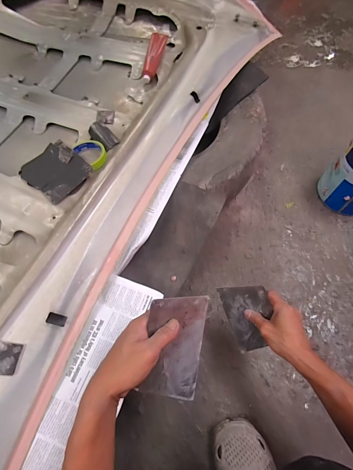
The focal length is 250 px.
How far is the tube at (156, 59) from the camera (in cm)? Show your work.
Endpoints: (161, 33), (145, 79)
True size ≈ 13.9 cm
Size in pixels = √((161 - 145)² + (79 - 33)²) = 49 px
Distance = focal length × true size / size in pixels = 250 × 13.9 / 49 = 70.9 cm
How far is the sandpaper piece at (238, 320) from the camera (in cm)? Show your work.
Endpoints: (239, 286), (262, 348)
True size ≈ 13.2 cm
Size in pixels = √((262 - 239)² + (348 - 286)²) = 66 px
Distance = focal length × true size / size in pixels = 250 × 13.2 / 66 = 50.0 cm
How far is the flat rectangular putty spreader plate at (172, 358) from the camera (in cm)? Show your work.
Endpoints: (182, 296), (165, 396)
True size ≈ 14.2 cm
Size in pixels = √((182 - 165)² + (396 - 296)²) = 101 px
Distance = focal length × true size / size in pixels = 250 × 14.2 / 101 = 35.1 cm
